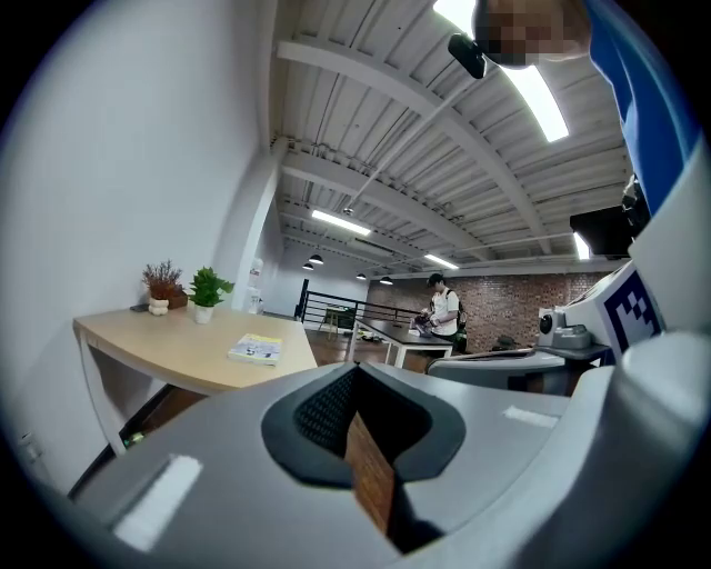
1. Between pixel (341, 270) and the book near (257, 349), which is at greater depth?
pixel (341, 270)
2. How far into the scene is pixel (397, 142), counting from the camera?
5.7 ft
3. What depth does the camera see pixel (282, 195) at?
11.6 ft
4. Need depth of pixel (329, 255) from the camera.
17.5 ft
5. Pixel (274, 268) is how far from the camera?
16.7 ft
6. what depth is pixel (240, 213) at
5.3 ft
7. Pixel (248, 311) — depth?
7.5 ft
